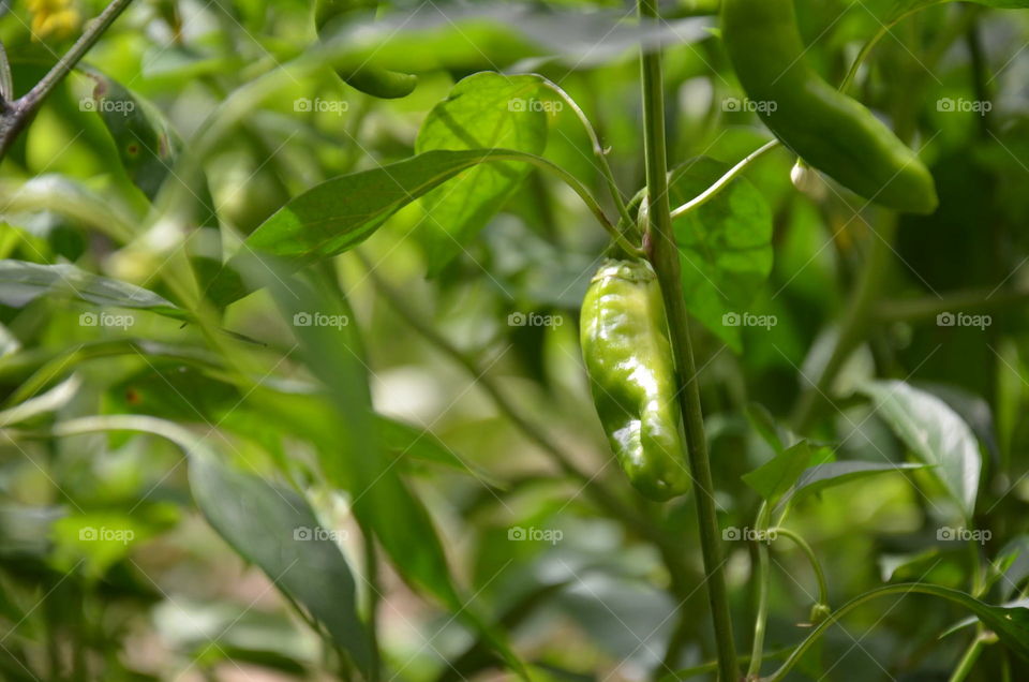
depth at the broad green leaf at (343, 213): 450 millimetres
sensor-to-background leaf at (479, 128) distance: 488 millimetres
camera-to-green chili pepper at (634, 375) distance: 430 millimetres
